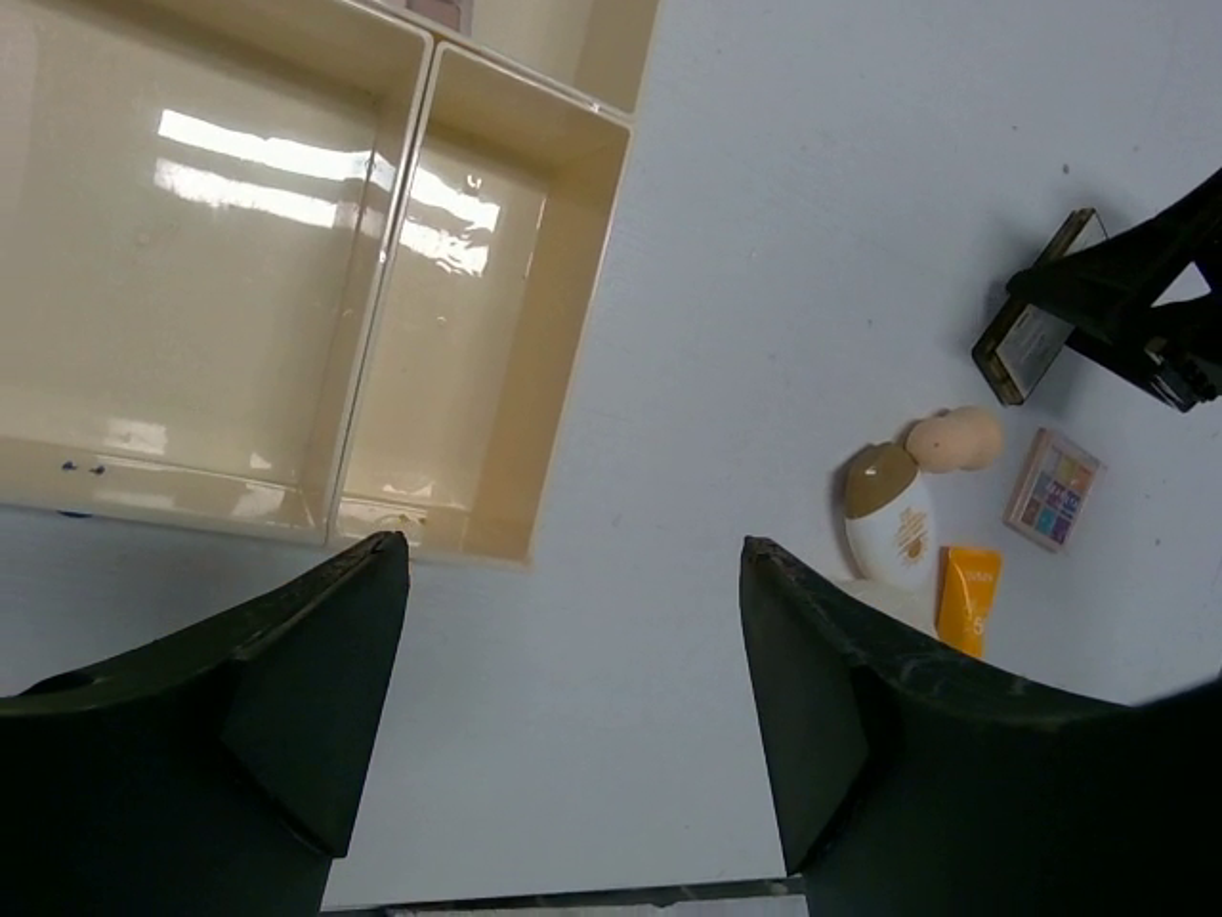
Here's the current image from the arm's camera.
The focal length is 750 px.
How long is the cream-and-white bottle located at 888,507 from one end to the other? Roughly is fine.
3 inches
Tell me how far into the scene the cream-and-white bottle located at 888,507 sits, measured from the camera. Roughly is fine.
17 inches
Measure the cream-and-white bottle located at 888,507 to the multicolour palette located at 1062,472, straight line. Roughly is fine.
7 inches
